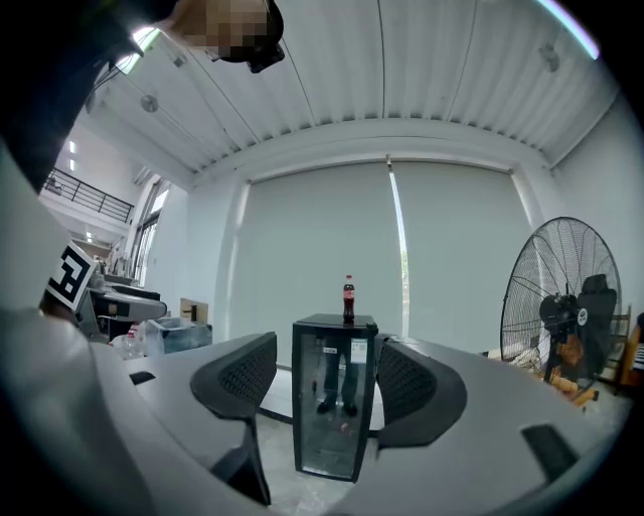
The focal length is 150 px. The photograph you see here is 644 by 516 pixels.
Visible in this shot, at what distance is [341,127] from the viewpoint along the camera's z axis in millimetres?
1263

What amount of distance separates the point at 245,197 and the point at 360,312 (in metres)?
1.830

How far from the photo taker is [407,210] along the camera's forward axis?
1.222 m

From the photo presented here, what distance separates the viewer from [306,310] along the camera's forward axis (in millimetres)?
1246

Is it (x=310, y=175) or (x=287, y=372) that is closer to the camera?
(x=287, y=372)

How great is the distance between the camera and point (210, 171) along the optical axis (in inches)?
65.45

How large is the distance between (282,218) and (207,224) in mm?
939

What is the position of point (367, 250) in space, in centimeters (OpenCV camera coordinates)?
(36.7, -8.6, 123.3)

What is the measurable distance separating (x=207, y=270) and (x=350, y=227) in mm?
1495

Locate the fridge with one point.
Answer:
(331, 409)

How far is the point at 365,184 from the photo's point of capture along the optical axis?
136.4 cm

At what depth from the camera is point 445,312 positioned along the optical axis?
982 mm

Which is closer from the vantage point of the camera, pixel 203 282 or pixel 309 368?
pixel 309 368

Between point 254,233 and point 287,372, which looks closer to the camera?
point 287,372

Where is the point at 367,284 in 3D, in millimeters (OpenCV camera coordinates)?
(351, 191, 1177)

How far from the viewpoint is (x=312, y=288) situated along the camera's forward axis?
1272 mm

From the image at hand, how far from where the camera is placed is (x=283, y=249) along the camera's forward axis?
55.65 inches

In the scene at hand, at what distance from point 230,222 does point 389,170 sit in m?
1.769
